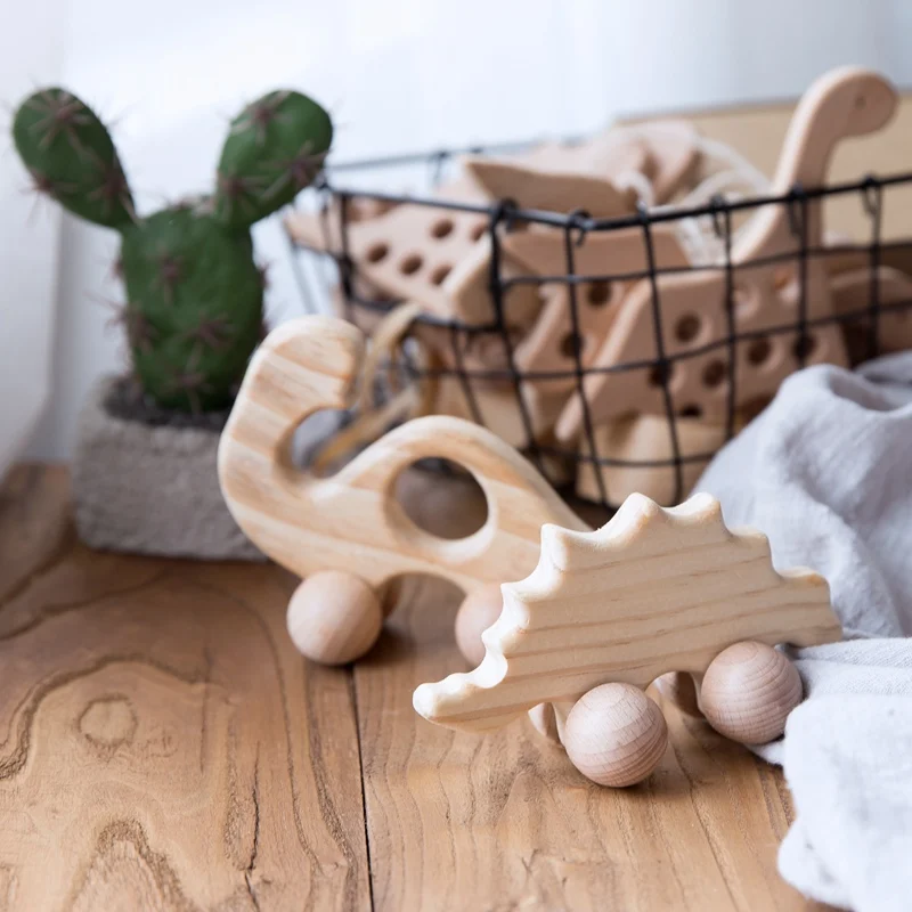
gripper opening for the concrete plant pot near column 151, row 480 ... 8.7 cm
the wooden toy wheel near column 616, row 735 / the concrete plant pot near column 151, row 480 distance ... 25.4 cm
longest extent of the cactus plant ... 13.2 cm
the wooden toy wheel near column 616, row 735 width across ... 3.0 cm
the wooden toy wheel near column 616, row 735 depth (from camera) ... 53.0 cm
